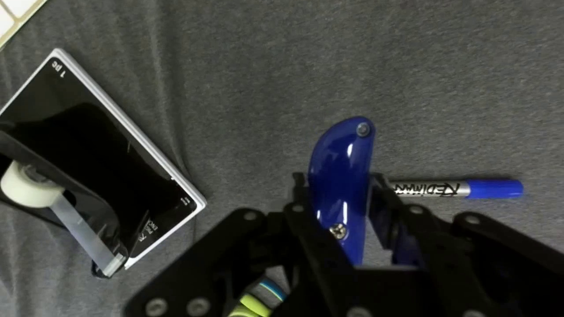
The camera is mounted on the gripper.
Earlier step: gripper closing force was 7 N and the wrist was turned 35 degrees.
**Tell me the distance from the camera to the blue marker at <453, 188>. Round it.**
roughly 28 cm

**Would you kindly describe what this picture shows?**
A black gripper is around a shiny blue object with screws, above a grey cloth holding a blue-capped marker and a black box with white edges, with a tape dispenser on the left.

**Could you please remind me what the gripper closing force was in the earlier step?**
7 N

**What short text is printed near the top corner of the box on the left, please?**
1 pc

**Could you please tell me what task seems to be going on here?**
Gripping a shiny blue object

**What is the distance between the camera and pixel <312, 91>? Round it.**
roughly 29 cm

